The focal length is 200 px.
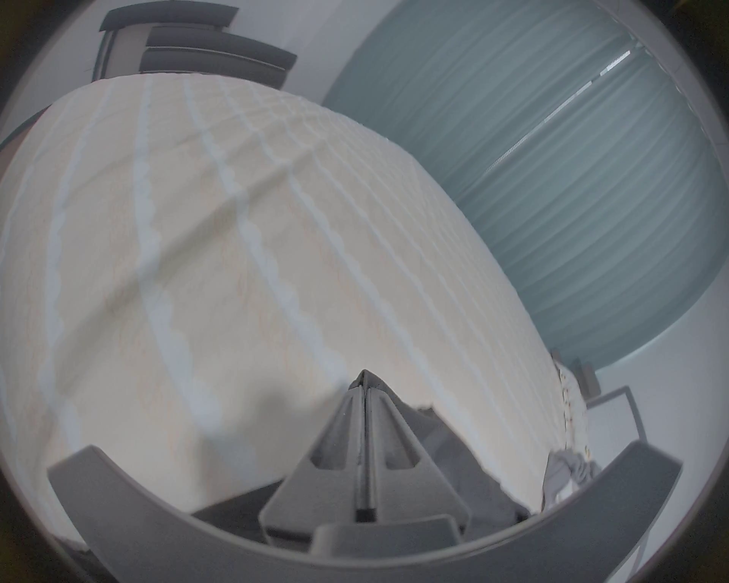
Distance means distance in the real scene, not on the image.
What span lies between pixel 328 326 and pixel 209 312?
7.8 cm

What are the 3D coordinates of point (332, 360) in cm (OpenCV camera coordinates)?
(-2.1, 4.7, 12.9)

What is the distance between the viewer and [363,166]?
36.2 centimetres

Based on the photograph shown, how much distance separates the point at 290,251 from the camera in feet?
0.497

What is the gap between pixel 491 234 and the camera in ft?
3.818

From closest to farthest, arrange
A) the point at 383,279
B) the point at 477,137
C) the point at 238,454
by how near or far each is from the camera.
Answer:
the point at 238,454 → the point at 383,279 → the point at 477,137

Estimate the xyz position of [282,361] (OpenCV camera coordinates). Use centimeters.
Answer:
(-4.8, 4.2, 10.9)

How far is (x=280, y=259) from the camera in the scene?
0.465 ft

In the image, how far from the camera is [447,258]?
1.227 ft

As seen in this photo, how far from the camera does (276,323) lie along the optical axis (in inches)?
4.65

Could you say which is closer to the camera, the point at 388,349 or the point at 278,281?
the point at 278,281

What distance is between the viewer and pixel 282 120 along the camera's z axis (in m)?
0.263

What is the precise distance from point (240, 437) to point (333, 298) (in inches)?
4.39

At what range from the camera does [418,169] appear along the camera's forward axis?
2.757 ft

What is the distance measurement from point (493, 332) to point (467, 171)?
124.2cm

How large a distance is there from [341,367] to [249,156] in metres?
0.232

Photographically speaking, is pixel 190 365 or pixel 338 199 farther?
pixel 338 199

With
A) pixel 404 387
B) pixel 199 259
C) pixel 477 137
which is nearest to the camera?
pixel 199 259

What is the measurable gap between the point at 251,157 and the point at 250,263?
0.467ft

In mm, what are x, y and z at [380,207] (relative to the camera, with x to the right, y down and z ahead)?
(26, -132, 297)

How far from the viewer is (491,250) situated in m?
1.194

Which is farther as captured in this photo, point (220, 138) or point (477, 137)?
point (477, 137)

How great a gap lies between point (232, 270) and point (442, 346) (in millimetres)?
218
